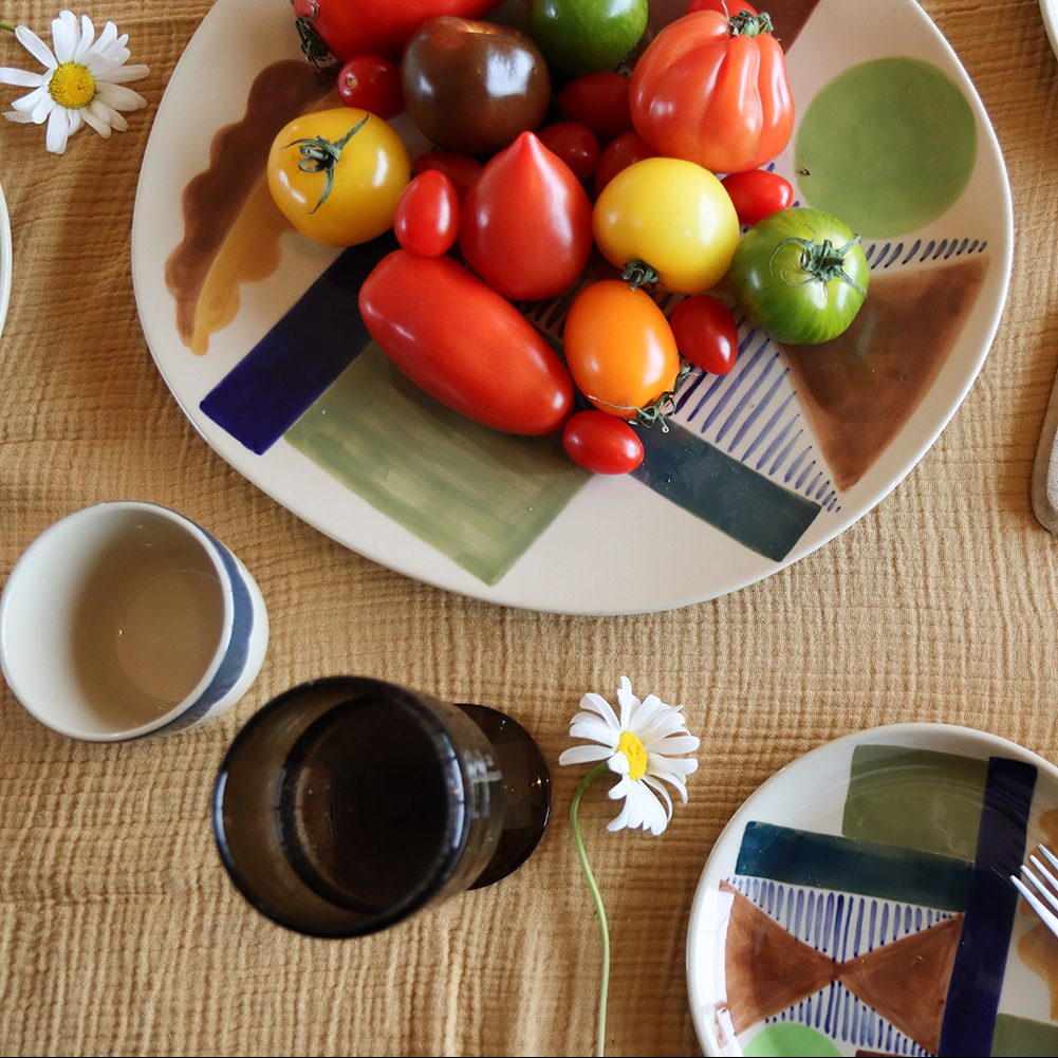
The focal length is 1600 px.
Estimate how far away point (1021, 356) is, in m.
0.657
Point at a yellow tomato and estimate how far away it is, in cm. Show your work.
Position in the image: (668, 223)
Endpoints: (604, 188), (731, 256)
Apparent size = sqrt((731 - 604)^2 + (256 - 188)^2) = 144 px
Actual size: about 5.7 cm
Depth = focal length * actual size / apparent size = 1600 * 5.7 / 144 = 63.3 cm
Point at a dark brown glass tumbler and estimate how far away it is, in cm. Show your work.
Position in the image: (374, 803)
Endpoints: (212, 822), (550, 781)
Apparent size = sqrt((550 - 212)^2 + (822 - 781)^2) = 340 px
Actual size: about 11.7 cm
Depth = focal length * actual size / apparent size = 1600 * 11.7 / 340 = 55.1 cm
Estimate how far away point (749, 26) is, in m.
0.635
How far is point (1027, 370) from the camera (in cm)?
65.6
